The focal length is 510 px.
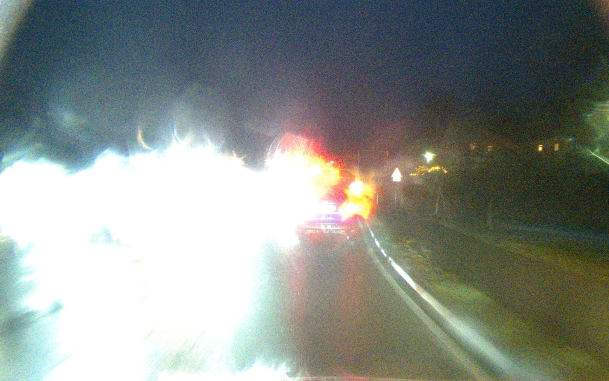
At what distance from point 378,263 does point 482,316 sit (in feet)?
16.2

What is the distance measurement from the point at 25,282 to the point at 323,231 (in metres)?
7.59

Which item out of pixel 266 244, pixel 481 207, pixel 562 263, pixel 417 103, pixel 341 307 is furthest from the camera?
pixel 481 207

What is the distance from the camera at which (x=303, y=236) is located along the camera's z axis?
13822 mm

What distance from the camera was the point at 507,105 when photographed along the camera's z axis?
72.0ft

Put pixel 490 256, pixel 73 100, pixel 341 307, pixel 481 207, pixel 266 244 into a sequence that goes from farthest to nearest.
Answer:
pixel 481 207 > pixel 73 100 > pixel 266 244 > pixel 490 256 > pixel 341 307

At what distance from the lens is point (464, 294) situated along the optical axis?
6.79 m

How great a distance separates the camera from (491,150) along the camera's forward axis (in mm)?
23051

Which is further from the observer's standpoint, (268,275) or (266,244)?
(266,244)

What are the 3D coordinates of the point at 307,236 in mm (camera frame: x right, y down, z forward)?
(-66, 1250, 13851)

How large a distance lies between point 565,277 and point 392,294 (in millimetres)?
3274

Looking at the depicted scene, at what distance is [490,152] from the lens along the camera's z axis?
78.1 ft

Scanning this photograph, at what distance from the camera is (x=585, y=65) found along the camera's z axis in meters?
11.3

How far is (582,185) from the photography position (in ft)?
112

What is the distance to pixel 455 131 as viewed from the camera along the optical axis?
2375 centimetres

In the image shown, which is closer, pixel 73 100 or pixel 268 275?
pixel 268 275

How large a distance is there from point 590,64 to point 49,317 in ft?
37.2

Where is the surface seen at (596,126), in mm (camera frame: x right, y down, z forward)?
(7018, -1415, 12518)

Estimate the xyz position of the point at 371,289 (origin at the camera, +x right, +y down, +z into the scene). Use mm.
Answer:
(958, 1483, 7847)

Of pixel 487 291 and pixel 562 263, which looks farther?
pixel 562 263

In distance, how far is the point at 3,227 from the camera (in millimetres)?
13576

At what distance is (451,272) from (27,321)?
20.1 ft

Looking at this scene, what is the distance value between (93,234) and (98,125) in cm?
989
